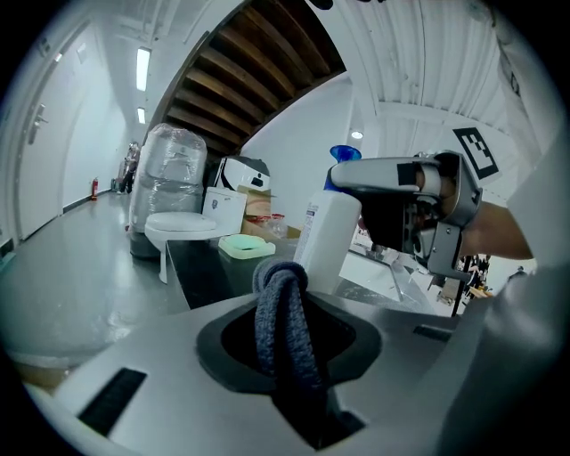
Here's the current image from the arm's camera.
Query: Tell me which of the point at (388, 136) and the point at (247, 207) sits nearer to the lens.
A) the point at (247, 207) B) the point at (388, 136)
Result: A
Query: Does the point at (245, 175) or the point at (208, 230) sit farther from the camera?
A) the point at (245, 175) B) the point at (208, 230)
Result: A
Query: In terms of distance from the camera, does the point at (365, 129) exceed the point at (273, 228)?
A) No B) Yes
Result: B
Query: Where along the depth axis is the point at (243, 249), counting from the camera?
A) 0.26m B) 0.12m
Result: A
